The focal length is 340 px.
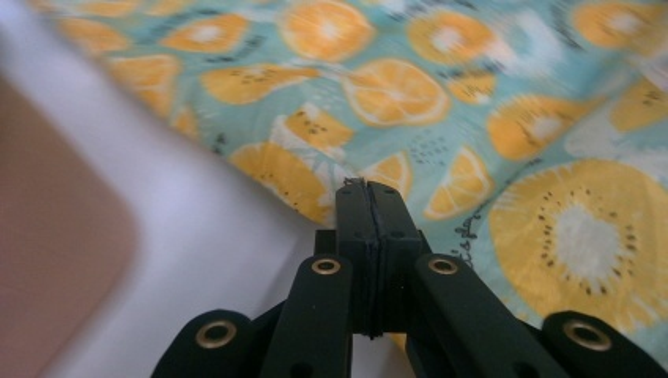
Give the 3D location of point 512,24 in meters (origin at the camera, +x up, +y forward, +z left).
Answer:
(0.094, 0.194, -0.103)

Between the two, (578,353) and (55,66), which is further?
(55,66)

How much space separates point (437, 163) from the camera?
0.439 feet

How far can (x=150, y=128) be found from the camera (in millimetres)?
146

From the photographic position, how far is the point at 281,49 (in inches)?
6.97

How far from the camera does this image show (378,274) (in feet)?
0.26

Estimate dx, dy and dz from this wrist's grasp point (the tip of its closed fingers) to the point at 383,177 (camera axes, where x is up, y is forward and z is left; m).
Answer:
(0.011, 0.016, -0.009)

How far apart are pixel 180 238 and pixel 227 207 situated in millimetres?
20

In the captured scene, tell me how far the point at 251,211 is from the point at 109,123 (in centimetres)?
8.2

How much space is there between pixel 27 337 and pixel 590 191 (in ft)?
0.61

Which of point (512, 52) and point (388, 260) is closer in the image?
point (388, 260)

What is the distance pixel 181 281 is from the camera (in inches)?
4.58

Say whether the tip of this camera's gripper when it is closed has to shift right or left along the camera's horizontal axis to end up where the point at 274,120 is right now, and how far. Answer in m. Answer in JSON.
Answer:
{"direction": "left", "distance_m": 0.035}

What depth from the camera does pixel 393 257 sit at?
0.261 feet

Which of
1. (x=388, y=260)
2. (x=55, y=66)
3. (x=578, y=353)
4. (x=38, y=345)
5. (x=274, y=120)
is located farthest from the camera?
(x=55, y=66)

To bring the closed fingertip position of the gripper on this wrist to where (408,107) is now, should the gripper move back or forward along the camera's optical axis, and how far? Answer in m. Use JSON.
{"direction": "forward", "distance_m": 0.049}

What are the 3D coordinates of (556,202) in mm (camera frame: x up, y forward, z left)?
(-5, 113, -75)

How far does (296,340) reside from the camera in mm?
53

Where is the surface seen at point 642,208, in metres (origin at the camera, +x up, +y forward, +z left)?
(-0.007, 0.109, -0.100)

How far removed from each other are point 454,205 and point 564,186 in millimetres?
39

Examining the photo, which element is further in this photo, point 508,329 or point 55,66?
point 55,66

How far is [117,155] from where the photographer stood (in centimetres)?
14.3

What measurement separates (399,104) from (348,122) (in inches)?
1.10

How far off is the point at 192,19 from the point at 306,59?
72 millimetres

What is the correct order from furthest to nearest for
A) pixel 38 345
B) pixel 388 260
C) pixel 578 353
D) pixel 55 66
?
pixel 55 66, pixel 38 345, pixel 388 260, pixel 578 353

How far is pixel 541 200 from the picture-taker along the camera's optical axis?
114mm

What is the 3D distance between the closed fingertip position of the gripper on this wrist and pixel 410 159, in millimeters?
36
